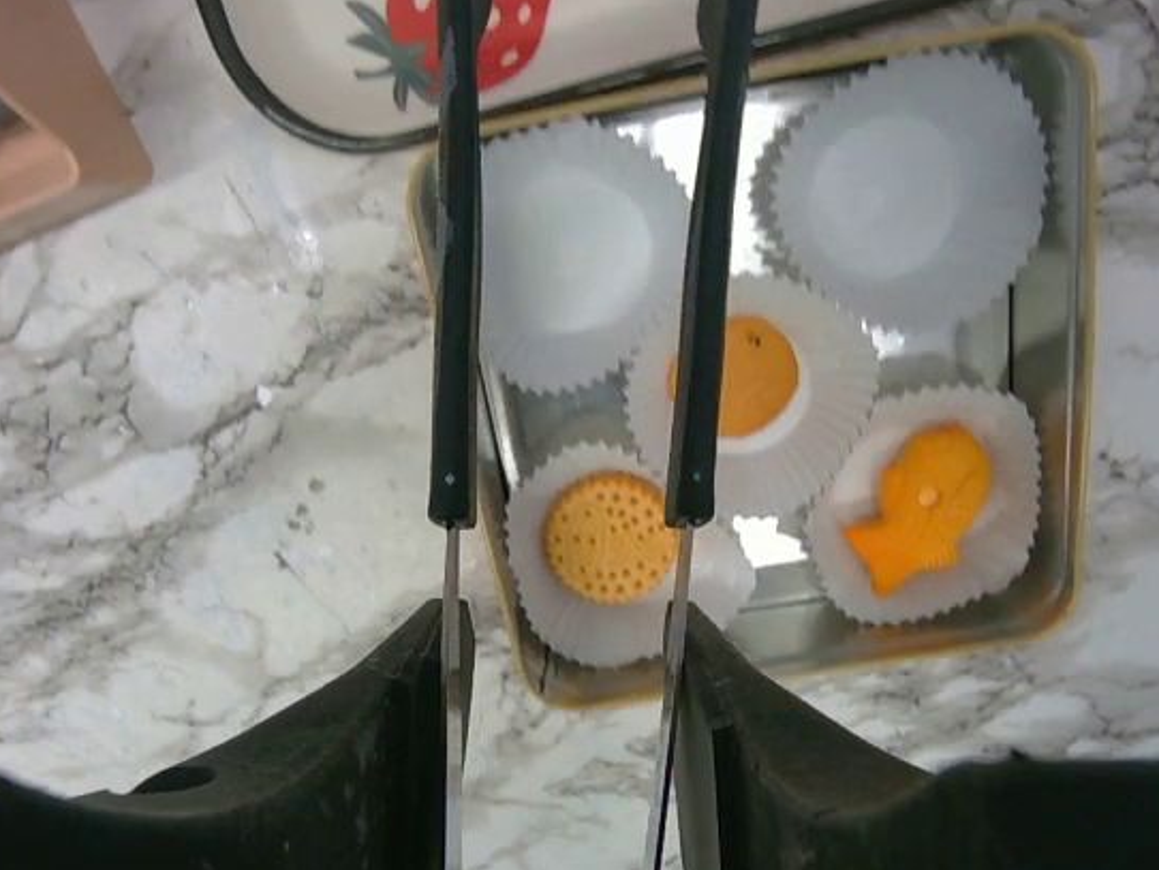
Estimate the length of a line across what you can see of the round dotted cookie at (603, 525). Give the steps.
True size: about 4.9 cm
Opposite edges: (587, 476), (629, 602)
Size in pixels = sqrt((629 - 587)^2 + (602 - 476)^2) = 133 px
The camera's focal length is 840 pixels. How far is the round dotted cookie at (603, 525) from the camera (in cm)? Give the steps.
Depth = focal length * true size / size in pixels = 840 * 4.9 / 133 = 30.9 cm
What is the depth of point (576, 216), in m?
0.27
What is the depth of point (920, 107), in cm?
25.7
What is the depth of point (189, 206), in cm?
27.6
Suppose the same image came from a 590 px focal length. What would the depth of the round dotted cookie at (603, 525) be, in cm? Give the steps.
Depth = focal length * true size / size in pixels = 590 * 4.9 / 133 = 21.7 cm
